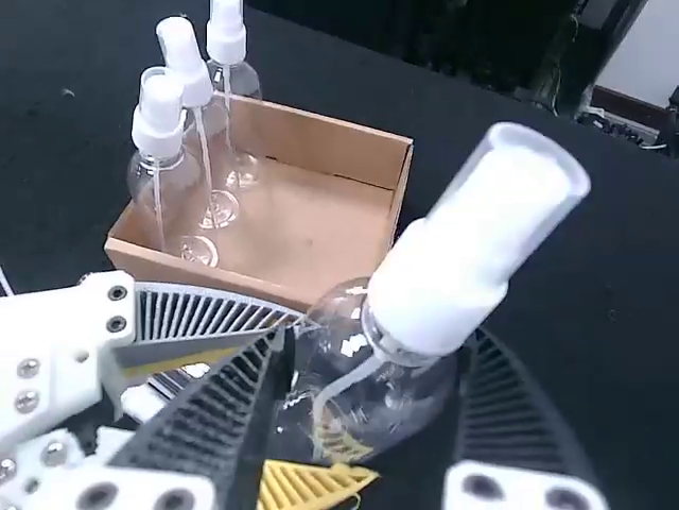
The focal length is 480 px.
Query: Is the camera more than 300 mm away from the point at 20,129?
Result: yes
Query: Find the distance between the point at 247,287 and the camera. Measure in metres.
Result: 0.269 m, roughly.
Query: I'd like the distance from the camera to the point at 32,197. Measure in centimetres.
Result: I'd say 33.2 cm.
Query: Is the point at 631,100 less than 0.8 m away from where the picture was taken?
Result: no
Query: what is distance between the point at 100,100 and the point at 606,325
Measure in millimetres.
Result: ~406 mm
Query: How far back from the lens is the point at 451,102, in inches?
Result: Close to 16.6 in.
